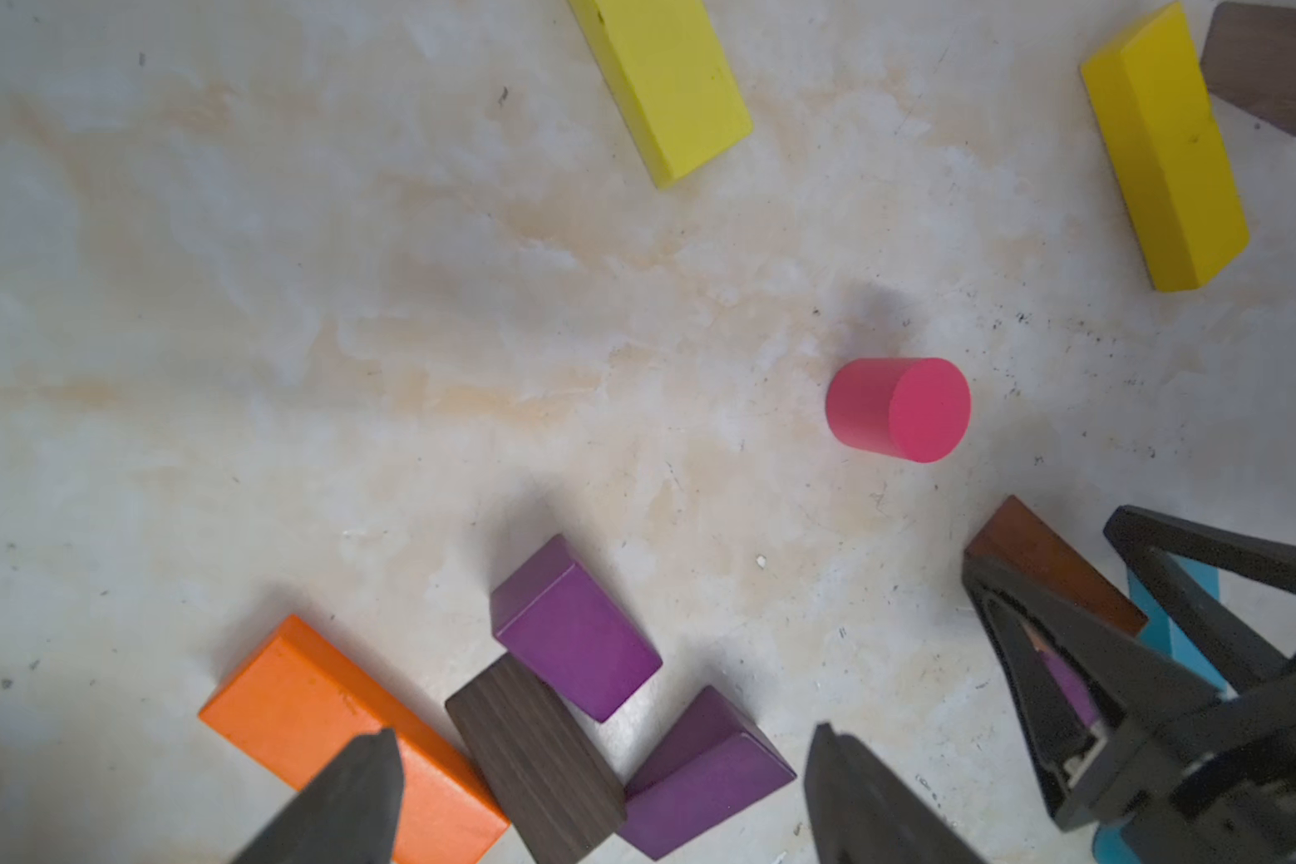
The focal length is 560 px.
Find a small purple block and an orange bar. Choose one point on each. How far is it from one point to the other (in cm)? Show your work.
Small purple block: at (560, 622), depth ≈ 16.0 cm
Orange bar: at (294, 705), depth ≈ 15.2 cm
Difference in the image plane ≈ 7.5 cm
Depth difference = 16.0 - 15.2 = 0.8 cm
Straight-line distance = √(difference in the image plane² + depth difference²) = √(7.5² + 0.8²) = 7.5 cm
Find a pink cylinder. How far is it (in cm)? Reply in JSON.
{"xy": [898, 403], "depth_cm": 16.6}
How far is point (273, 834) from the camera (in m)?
0.068
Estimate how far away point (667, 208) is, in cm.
17.1
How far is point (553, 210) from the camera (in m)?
0.163
